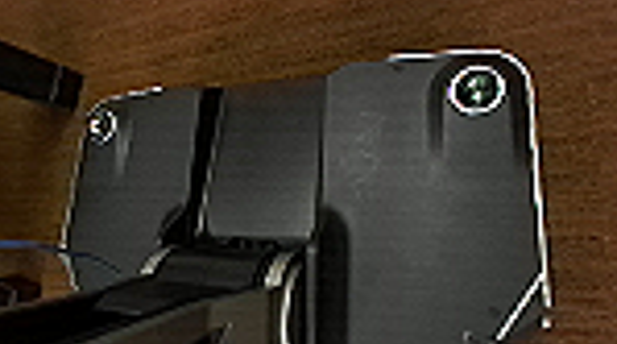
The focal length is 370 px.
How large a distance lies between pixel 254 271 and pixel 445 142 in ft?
0.811

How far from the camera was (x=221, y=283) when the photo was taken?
364 millimetres

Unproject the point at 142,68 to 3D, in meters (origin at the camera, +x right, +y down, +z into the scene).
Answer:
(-0.368, -0.230, 0.832)

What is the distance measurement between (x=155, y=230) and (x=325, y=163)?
0.265 metres

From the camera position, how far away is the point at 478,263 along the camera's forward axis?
38.6 centimetres

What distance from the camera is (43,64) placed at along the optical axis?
2.918 ft

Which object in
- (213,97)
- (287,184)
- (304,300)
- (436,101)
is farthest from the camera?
(213,97)

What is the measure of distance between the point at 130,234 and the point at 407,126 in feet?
1.363

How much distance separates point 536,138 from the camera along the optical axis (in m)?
0.398

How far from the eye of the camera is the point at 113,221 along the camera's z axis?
558mm

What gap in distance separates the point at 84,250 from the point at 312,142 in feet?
1.278

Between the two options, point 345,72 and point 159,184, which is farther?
point 159,184

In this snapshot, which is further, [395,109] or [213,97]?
[213,97]

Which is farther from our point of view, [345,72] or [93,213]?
[93,213]

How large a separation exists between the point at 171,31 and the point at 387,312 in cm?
77.2

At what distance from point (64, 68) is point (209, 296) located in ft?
2.931

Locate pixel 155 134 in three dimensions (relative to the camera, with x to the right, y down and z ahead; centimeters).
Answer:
(-23.2, -5.6, 56.3)

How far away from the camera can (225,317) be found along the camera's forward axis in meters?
0.291

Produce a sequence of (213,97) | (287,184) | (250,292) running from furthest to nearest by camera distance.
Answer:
(213,97)
(287,184)
(250,292)

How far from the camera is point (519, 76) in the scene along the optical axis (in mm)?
407

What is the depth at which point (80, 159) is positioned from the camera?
0.606 meters

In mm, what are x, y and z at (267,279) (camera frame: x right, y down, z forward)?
(-40, 104, 356)

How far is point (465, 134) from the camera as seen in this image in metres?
0.412
